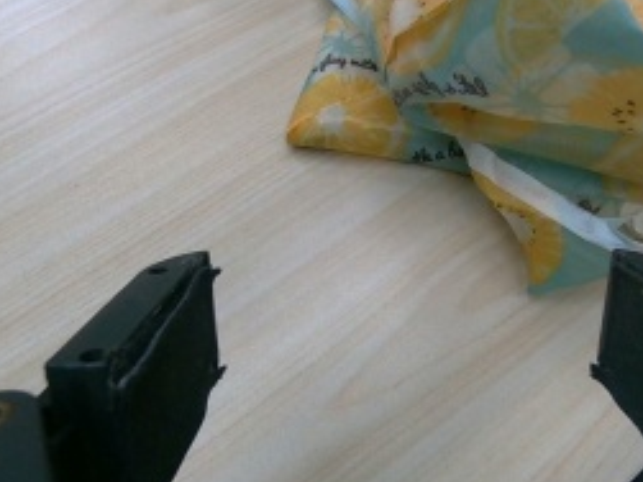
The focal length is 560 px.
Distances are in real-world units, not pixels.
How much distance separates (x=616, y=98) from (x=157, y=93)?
0.529 ft

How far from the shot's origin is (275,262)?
0.593ft

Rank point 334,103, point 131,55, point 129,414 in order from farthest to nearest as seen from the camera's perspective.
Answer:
point 131,55
point 334,103
point 129,414

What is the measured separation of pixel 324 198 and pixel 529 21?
8.9 centimetres

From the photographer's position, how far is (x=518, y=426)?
0.498ft

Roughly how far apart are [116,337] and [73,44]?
0.645 feet

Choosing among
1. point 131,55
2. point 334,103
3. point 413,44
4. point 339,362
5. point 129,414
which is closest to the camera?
point 129,414

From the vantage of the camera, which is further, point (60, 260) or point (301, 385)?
point (60, 260)

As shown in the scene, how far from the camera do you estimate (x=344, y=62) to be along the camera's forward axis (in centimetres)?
20.0

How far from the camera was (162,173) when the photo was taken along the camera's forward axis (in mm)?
200

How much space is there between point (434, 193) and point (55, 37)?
167 millimetres

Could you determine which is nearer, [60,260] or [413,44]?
[413,44]

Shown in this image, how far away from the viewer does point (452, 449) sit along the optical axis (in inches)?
5.93

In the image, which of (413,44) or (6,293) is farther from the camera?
(6,293)

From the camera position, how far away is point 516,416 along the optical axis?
0.502ft

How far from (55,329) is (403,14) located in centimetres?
13.7

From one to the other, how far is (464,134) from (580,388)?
0.08m

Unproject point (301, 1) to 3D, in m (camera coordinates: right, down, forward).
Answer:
(-0.008, -0.101, 0.236)

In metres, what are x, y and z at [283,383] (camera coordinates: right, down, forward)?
(-0.011, 0.041, 0.163)

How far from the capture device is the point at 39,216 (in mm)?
195

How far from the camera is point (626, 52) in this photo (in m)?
0.12

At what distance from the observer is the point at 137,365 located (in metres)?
0.07

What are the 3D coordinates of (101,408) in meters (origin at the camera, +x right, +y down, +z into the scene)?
(-0.026, 0.020, 0.068)
